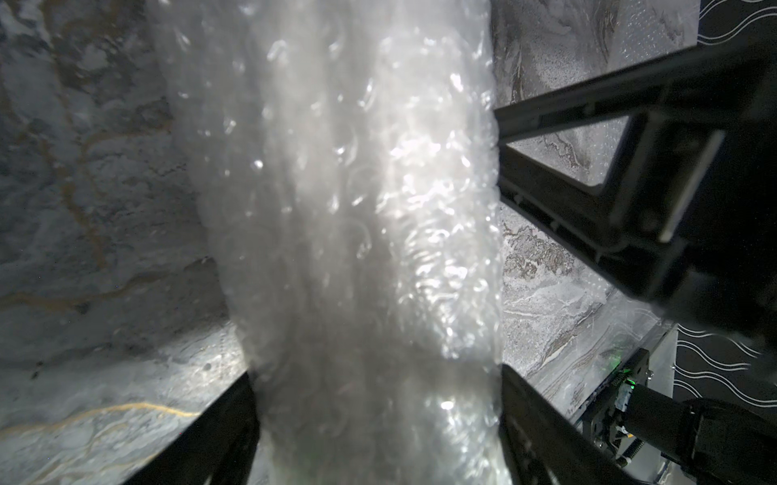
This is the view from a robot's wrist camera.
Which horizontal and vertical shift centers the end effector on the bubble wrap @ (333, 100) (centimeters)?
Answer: 1.0 cm left, then 8.5 cm up
